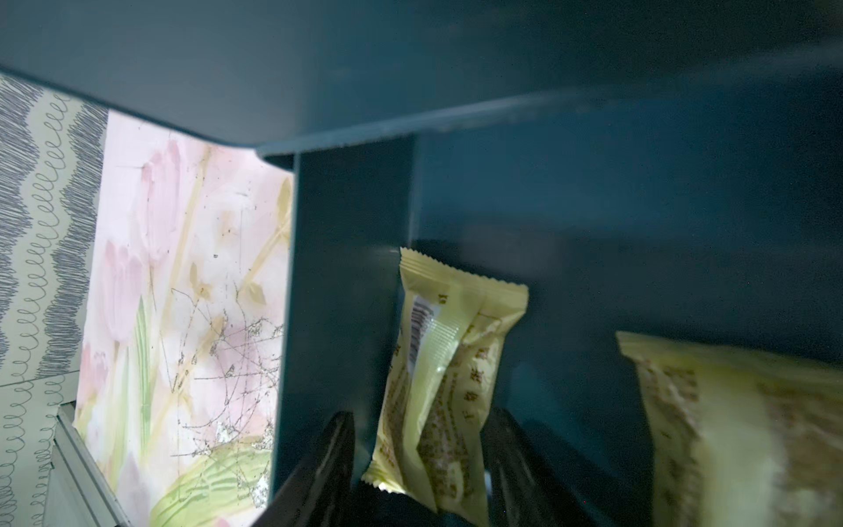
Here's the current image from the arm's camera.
fingertips → the packet near (x=461, y=312) ... 1.5 in
